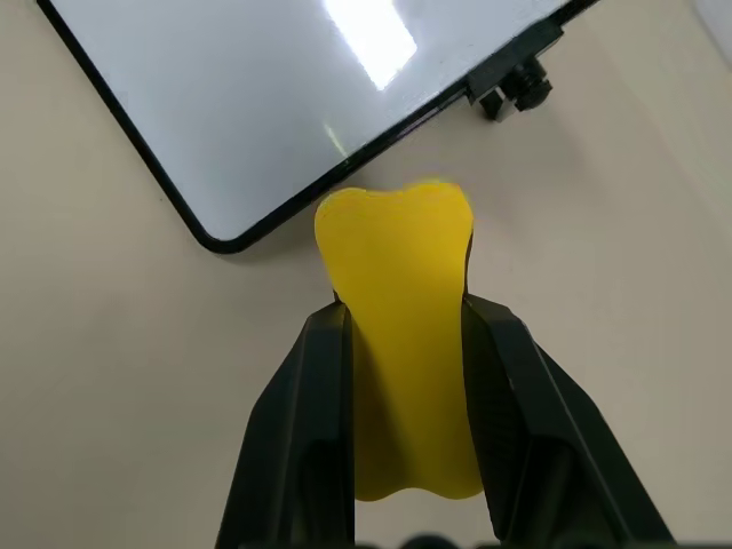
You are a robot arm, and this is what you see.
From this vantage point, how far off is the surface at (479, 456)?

8.0 cm

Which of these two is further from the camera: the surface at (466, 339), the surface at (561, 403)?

the surface at (466, 339)

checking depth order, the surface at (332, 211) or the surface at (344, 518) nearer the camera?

the surface at (344, 518)

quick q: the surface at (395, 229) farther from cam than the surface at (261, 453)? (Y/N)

Y

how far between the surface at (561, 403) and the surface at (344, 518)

3.6 cm

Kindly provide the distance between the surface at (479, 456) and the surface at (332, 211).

5.7 cm

